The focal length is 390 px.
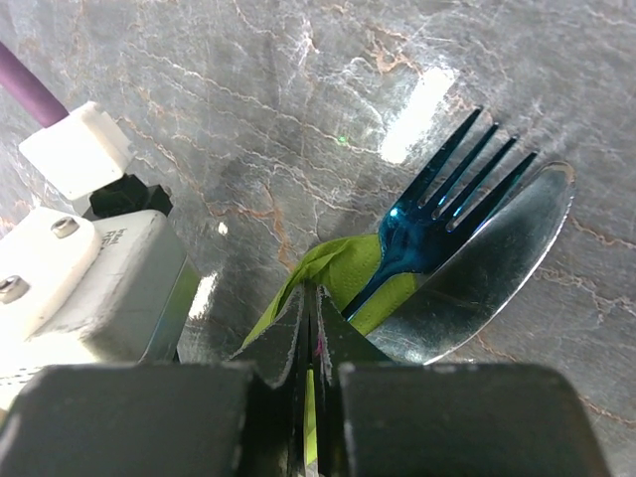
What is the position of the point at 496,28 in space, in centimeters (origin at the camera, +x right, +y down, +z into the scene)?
(4.5, -5.3, 9.7)

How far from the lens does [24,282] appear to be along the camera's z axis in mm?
76

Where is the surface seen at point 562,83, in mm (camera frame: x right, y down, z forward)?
(60, -38, 93)

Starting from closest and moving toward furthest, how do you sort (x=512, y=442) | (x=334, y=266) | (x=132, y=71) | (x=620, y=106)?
(x=512, y=442), (x=620, y=106), (x=334, y=266), (x=132, y=71)

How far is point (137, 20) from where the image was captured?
6.47 inches

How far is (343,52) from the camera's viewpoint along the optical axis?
12.0 centimetres

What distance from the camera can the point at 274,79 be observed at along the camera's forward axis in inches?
5.37

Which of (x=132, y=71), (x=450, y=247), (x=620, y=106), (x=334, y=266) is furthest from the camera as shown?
(x=132, y=71)

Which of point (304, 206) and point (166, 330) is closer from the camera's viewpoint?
point (166, 330)

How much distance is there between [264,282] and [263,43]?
9.4 centimetres

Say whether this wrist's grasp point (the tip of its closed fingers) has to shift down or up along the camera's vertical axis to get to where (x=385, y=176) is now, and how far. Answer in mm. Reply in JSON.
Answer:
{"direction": "up", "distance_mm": 41}

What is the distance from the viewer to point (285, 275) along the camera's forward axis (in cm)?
16.1

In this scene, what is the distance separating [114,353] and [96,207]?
47 mm

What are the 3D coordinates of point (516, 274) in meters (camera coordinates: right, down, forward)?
(0.055, 0.010, 0.107)

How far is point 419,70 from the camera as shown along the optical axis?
0.359 feet

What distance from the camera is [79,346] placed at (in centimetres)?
7.2

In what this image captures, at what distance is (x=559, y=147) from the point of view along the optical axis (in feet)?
0.32

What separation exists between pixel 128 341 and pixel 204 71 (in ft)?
0.38

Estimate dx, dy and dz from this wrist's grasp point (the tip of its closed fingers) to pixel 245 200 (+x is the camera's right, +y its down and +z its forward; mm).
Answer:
(-27, -37, 12)

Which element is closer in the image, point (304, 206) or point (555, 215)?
point (555, 215)

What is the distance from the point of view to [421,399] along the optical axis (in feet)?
0.11

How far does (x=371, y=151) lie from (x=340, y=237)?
0.03 m

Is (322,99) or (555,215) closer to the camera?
(555,215)

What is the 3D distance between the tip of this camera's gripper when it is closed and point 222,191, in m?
0.06

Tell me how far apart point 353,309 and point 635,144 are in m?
0.09

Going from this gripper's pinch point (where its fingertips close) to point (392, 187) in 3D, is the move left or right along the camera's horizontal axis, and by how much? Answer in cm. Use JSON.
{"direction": "right", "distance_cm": 2.6}

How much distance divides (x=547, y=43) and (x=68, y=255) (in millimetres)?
119
